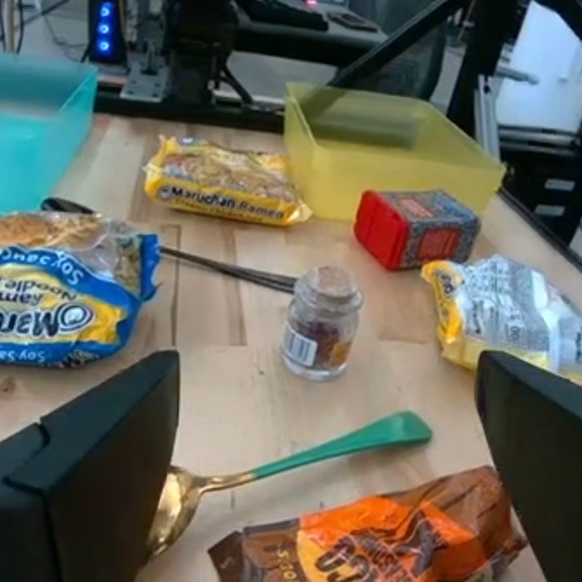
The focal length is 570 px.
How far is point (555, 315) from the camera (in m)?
0.348
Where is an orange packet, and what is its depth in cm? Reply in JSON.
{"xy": [374, 539], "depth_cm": 22.6}
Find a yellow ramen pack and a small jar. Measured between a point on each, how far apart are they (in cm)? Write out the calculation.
Yellow ramen pack: pixel (226, 183), depth ≈ 47.2 cm
Small jar: pixel (320, 318), depth ≈ 30.9 cm
Offset across the image ≈ 12.1 cm
Depth offset = 47.2 - 30.9 = 16.3 cm
Straight-line distance = √(offset across the image² + depth offset²) = √(12.1² + 16.3²) = 20.3 cm
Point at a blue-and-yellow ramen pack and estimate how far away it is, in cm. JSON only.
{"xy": [7, 291], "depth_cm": 30.2}
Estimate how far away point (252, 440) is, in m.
0.283
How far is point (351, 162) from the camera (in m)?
0.490
